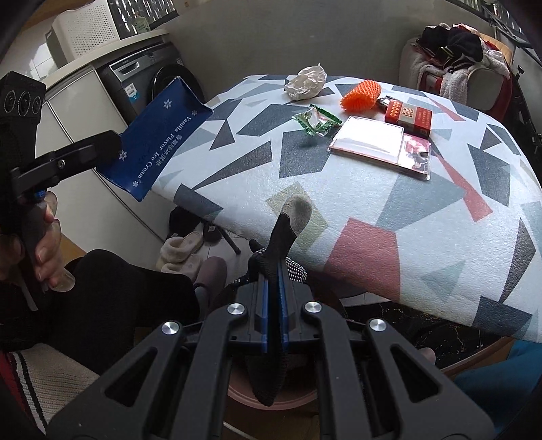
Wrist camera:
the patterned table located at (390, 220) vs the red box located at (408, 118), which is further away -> red box
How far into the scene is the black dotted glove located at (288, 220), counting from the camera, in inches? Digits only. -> 5.7
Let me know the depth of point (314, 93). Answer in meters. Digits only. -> 0.417
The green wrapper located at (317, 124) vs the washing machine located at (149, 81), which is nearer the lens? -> green wrapper
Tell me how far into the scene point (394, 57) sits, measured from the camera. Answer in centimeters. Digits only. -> 82.1
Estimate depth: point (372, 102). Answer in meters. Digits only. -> 0.316
